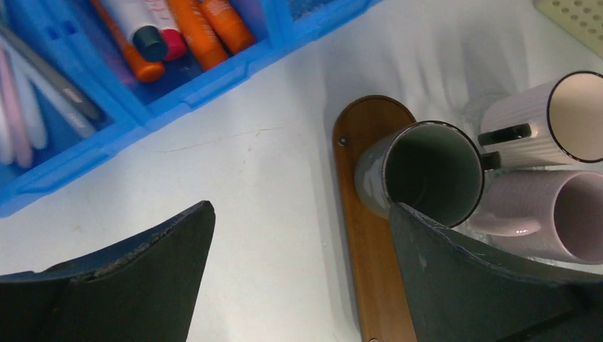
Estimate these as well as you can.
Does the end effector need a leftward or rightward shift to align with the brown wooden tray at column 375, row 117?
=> Right
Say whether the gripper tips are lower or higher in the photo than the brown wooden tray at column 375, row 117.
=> Lower
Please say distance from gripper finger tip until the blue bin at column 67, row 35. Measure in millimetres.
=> 214 mm
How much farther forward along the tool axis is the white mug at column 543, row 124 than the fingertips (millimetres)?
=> 135 mm
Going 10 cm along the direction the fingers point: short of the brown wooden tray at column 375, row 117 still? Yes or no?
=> Yes
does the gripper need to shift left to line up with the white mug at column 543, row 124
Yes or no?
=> No
